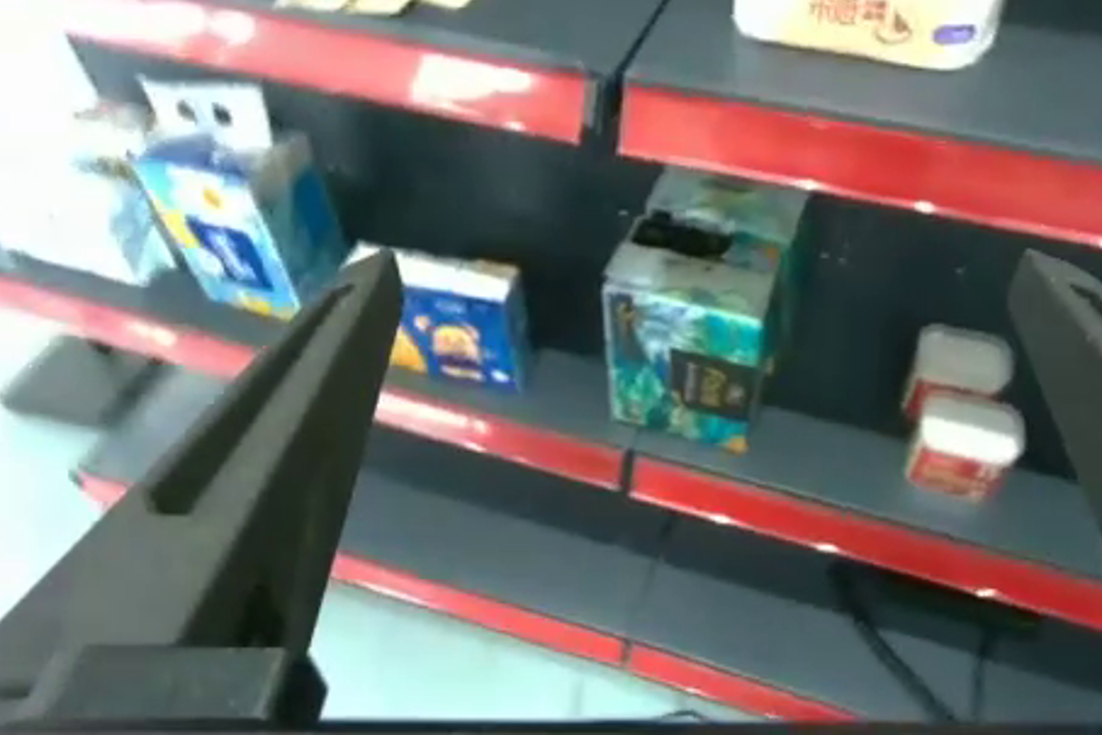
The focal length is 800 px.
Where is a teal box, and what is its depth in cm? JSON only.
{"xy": [244, 203], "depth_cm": 70.8}
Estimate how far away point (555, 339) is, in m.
0.820
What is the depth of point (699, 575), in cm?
102.0
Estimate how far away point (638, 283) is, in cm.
63.2
